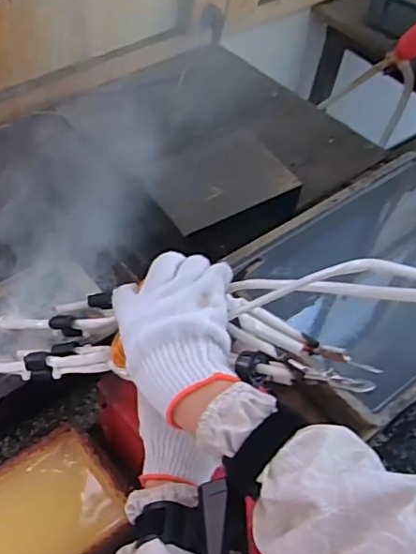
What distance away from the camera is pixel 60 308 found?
611 millimetres

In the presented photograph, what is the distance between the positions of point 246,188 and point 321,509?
0.60 meters

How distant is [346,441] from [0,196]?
52.4cm

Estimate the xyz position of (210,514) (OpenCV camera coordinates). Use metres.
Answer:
(0.002, 0.174, 0.368)

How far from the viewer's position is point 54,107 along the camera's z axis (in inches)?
42.52

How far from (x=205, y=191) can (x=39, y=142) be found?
0.24m

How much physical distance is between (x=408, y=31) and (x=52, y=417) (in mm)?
1085

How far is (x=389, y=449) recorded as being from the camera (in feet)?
5.04

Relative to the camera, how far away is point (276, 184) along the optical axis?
0.83 metres

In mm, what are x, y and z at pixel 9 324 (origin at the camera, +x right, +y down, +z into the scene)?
(-225, 58, 596)

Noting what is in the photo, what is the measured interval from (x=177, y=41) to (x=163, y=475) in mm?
980

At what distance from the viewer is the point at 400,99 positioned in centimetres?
132.4

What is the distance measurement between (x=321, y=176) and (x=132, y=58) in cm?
44.5

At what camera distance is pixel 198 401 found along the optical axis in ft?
1.20

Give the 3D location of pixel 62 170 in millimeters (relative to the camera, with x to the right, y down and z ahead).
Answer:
(-188, -127, 716)

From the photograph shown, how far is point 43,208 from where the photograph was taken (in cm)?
66.3

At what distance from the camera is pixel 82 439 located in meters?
0.53

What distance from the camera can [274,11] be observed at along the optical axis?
1.34 metres
